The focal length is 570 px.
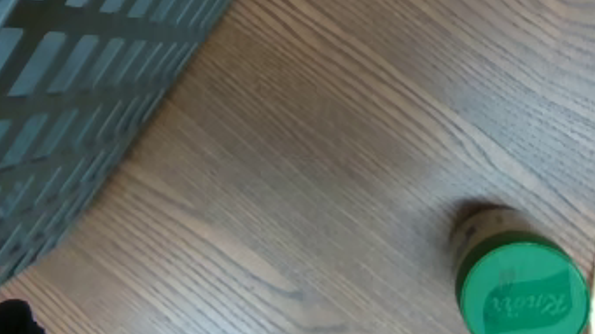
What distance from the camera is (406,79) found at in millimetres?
374

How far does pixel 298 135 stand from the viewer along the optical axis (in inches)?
15.46

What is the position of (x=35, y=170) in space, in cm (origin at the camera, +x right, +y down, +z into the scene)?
(-11.3, 0.1, 25.0)

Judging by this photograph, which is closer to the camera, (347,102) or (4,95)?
(4,95)

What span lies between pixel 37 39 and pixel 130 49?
0.075 metres

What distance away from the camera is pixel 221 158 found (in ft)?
1.328

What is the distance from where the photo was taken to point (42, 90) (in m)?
0.201

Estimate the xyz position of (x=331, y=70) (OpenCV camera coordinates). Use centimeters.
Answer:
(2.4, -6.5, 38.2)

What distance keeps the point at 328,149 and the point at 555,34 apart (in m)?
0.166

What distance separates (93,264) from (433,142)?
26.5 centimetres

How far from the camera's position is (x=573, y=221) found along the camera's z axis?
366 millimetres

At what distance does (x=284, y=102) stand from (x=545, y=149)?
0.176 metres

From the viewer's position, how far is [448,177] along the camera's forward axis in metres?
0.378

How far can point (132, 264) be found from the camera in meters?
0.429

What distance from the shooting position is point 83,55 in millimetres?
212

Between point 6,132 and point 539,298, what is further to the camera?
point 539,298

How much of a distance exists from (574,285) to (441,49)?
0.544 feet

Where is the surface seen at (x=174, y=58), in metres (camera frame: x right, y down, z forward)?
(-0.070, -0.062, 0.324)

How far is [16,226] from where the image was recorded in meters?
0.278

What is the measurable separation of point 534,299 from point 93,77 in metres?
0.240

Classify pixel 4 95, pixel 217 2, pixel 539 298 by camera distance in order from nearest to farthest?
pixel 4 95
pixel 539 298
pixel 217 2

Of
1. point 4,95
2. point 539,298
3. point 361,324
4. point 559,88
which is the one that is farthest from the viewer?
point 361,324

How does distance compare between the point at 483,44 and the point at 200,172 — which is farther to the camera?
the point at 200,172
